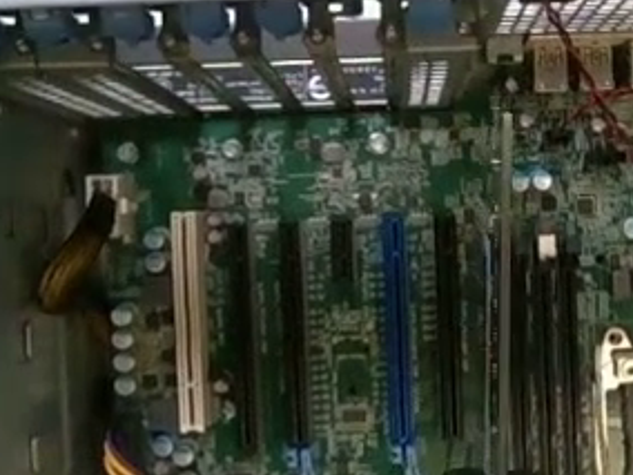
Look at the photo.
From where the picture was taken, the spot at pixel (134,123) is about 36.4 centimetres away.
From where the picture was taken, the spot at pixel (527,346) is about 34.6 centimetres away.
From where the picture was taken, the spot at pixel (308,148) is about 35.9 centimetres away.
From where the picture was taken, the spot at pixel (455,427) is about 34.4 centimetres away.
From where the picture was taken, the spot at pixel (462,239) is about 35.2 centimetres away.
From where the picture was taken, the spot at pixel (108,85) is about 28.8 centimetres away.
